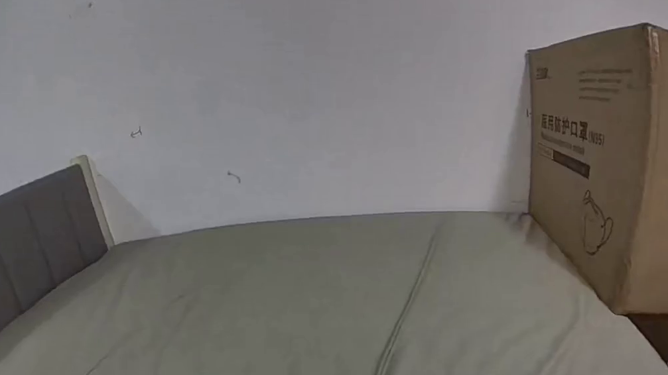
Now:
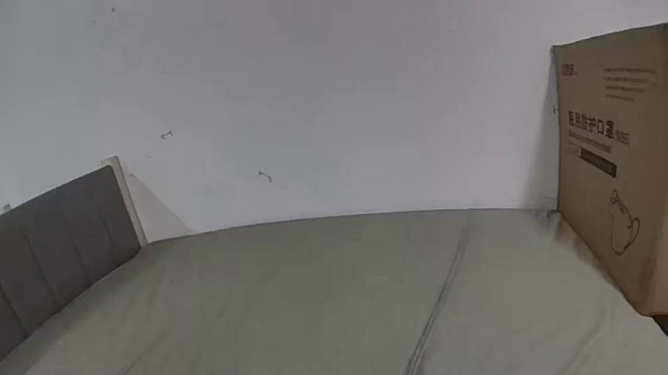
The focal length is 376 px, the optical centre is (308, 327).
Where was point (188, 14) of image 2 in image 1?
[162, 12]
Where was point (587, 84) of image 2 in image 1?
[561, 87]
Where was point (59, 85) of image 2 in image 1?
[31, 82]
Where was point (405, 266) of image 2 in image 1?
[374, 267]
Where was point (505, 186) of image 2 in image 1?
[477, 189]
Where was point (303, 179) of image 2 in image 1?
[272, 181]
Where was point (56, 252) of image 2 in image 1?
[20, 252]
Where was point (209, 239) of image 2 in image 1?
[176, 241]
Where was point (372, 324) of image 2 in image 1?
[340, 324]
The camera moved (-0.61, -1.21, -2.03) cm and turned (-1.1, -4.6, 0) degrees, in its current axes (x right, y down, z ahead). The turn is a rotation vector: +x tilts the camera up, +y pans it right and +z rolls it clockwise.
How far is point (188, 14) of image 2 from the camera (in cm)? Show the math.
Match in image 1: (162, 12)
Lens distortion: too large to triangulate
Estimated depth ≈ 89.7 cm
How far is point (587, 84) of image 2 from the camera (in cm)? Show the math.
Match in image 1: (561, 87)
Lens distortion: too large to triangulate
Estimated depth ≈ 58.2 cm
